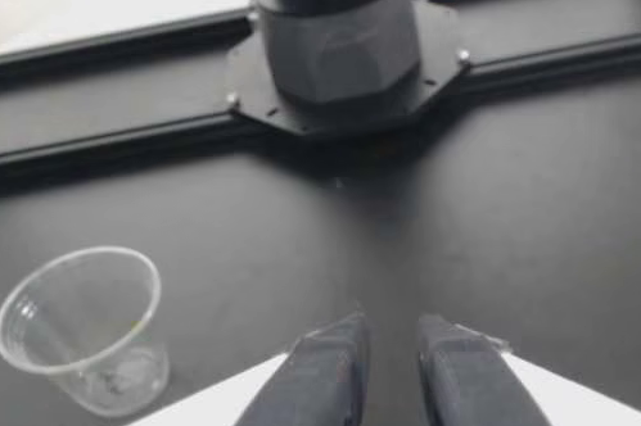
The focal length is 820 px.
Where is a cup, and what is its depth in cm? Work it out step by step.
Pixel: (73, 325)
Opposite edges: (71, 253), (87, 409)
Span in pixels = sqrt((87 - 71)^2 + (409 - 253)^2) = 157 px
Physical span ≈ 9.3 cm
Distance from the camera = focal length * physical span / span in pixels = 820 * 9.3 / 157 = 48.6 cm
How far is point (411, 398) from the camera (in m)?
0.471
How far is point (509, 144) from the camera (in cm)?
60.8
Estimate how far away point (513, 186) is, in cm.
57.7
